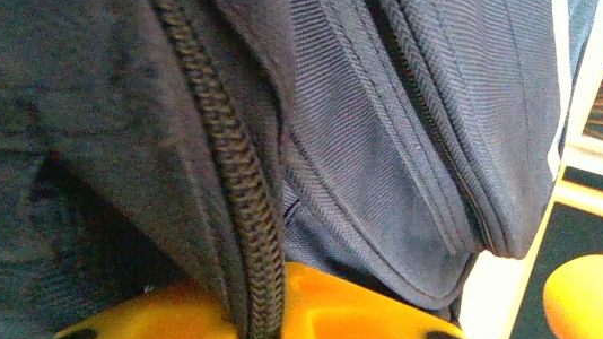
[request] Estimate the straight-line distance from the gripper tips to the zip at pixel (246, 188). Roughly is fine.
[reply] 4 cm.
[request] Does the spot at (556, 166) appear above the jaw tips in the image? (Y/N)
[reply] Y.
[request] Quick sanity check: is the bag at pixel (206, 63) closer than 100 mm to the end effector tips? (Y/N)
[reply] Y.
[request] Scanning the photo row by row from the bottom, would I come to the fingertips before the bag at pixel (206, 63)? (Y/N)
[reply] Y.
